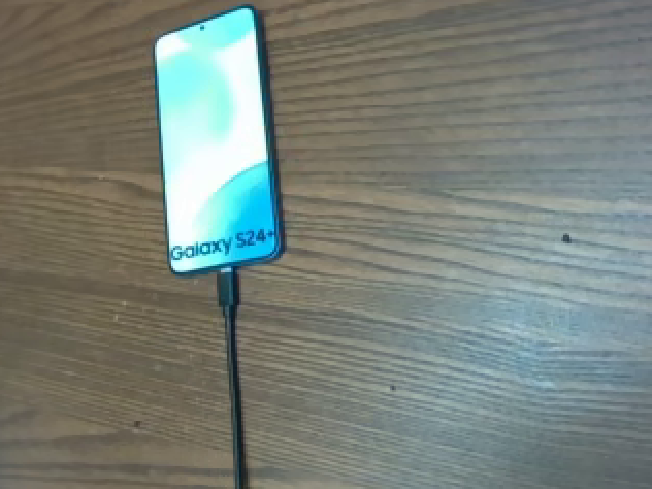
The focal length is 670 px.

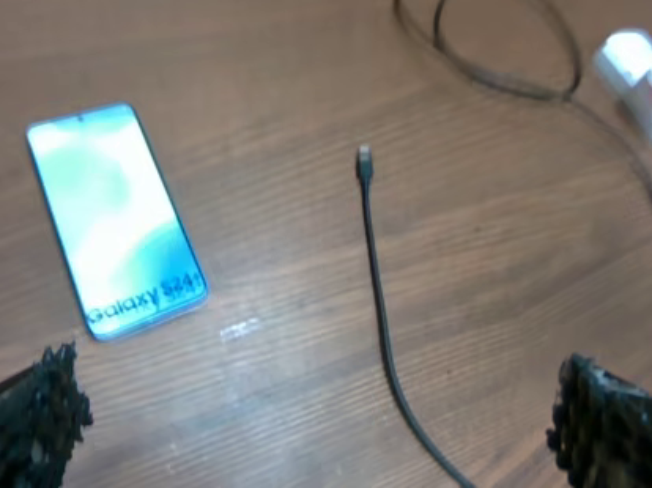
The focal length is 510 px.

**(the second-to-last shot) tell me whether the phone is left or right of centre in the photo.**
left

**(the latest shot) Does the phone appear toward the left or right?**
left

